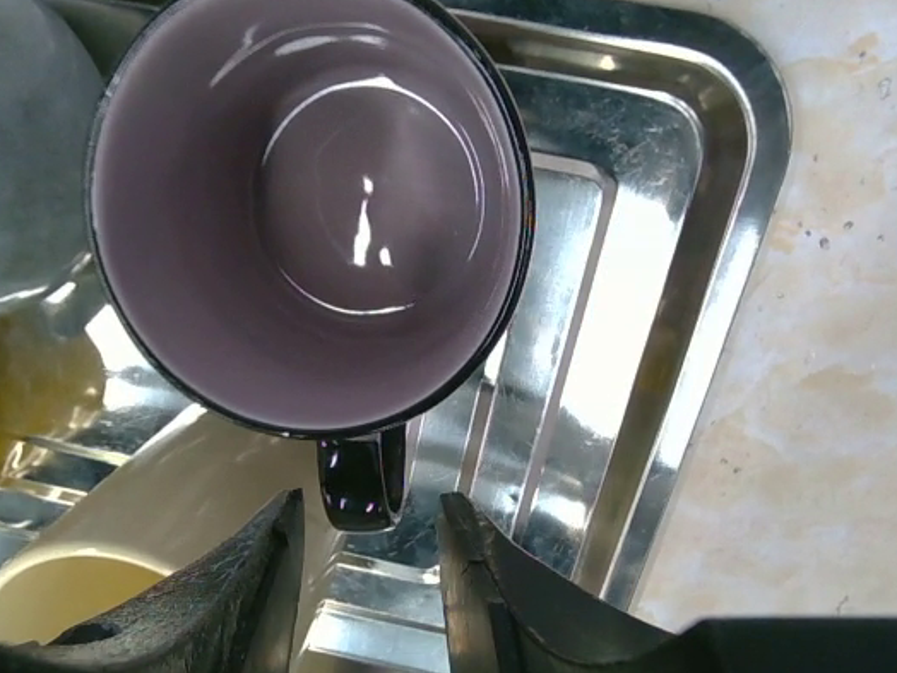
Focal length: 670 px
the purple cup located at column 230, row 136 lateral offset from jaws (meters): left 0.03
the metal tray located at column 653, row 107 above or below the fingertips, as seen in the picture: above
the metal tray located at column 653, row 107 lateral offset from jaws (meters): right 0.08
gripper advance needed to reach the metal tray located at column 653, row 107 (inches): 4
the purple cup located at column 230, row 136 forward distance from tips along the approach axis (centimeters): 7
